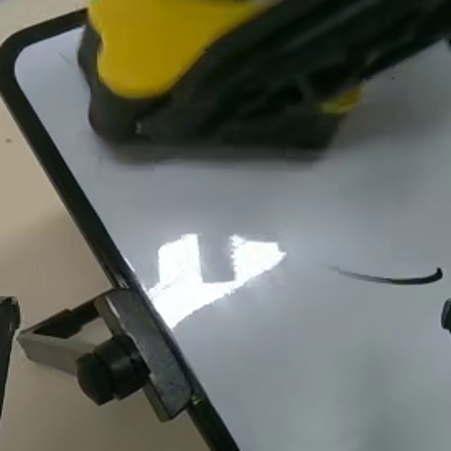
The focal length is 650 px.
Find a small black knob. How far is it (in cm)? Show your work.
Position in the image: (112, 372)
Edge pixels: (81, 386), (140, 356)
Size in pixels = √((140 - 81)² + (386 - 356)²) = 66 px
Real size ≈ 1.5 cm
Depth = focal length × real size / size in pixels = 650 × 1.5 / 66 = 14.8 cm
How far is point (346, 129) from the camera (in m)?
0.19
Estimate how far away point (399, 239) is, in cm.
18.5
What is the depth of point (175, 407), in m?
0.15
